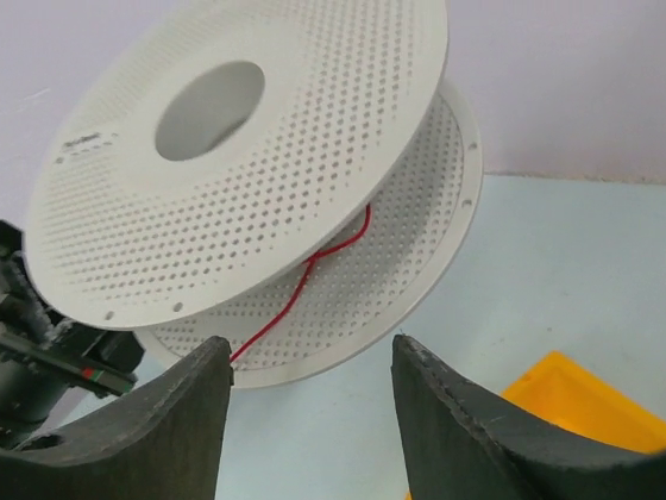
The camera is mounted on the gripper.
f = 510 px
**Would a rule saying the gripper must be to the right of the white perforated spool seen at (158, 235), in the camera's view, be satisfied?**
yes

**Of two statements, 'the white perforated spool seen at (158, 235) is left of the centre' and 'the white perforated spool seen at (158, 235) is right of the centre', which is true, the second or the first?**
the first

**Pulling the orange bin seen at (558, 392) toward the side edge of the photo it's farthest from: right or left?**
left

